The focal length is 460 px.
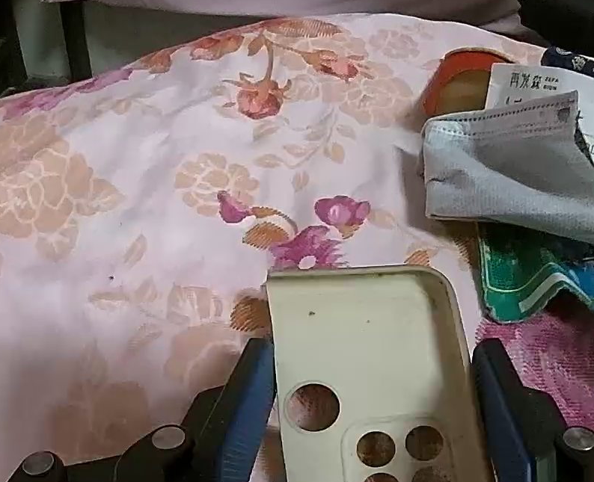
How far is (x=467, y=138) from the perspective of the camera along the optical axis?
0.607 ft

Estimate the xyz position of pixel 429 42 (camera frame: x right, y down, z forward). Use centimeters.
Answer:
(8.9, -13.9, 28.9)

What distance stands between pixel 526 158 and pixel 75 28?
1.307m

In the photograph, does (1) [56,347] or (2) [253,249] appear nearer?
(1) [56,347]

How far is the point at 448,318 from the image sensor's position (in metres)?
0.118

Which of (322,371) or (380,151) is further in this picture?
(380,151)

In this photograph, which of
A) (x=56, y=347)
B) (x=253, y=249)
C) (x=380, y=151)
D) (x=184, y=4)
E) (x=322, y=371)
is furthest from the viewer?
(x=184, y=4)

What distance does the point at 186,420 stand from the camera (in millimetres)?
87

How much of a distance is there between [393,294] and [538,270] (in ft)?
0.200

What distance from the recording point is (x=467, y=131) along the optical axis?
7.35 inches

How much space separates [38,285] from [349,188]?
13.3 centimetres

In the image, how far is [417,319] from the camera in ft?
0.391

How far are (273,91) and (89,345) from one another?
0.551ft

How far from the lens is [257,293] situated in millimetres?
154

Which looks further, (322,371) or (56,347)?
(56,347)

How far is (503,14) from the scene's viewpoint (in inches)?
34.70

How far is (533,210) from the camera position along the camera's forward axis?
0.146 m

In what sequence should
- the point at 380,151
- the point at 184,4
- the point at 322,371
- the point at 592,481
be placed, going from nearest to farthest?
the point at 592,481, the point at 322,371, the point at 380,151, the point at 184,4

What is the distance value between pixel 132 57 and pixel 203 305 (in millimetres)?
1243

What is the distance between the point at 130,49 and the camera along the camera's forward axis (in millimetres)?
1163

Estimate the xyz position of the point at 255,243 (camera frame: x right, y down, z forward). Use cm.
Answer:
(-1.5, 0.1, 17.0)

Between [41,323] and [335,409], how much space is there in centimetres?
10.8

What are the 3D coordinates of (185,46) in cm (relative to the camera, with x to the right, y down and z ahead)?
(-8.0, -13.1, 28.9)
